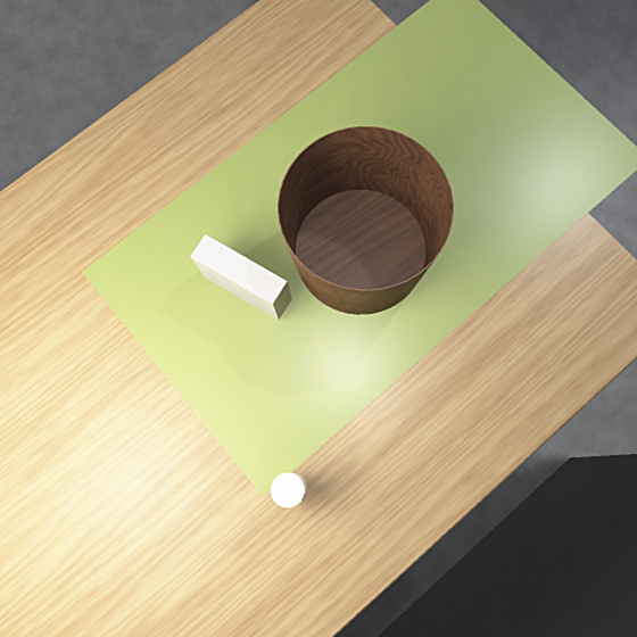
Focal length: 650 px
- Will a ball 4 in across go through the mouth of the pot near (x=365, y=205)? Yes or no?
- Yes
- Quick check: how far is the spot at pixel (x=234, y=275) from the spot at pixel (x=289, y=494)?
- 9 in
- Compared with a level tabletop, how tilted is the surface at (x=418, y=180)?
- 86°
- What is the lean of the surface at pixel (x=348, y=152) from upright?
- 4°
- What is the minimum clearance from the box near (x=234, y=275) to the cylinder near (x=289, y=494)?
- 7 in
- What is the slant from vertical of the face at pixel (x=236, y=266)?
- 90°
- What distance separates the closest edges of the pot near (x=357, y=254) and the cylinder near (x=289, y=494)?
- 7 in
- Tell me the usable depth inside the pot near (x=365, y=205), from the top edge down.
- 5 in
